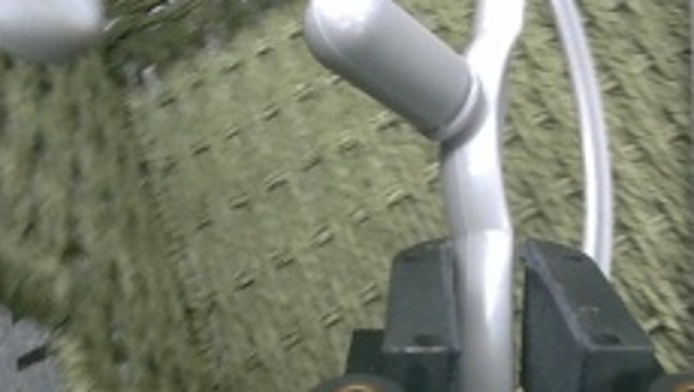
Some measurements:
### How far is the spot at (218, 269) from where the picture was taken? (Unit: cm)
21.3 centimeters from the camera.

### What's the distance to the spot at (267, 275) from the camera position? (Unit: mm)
207 millimeters.

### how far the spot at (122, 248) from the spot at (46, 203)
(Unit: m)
Straight line: 0.031 meters.

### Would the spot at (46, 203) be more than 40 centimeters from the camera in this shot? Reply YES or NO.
NO

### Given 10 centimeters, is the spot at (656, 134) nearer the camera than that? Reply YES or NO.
NO

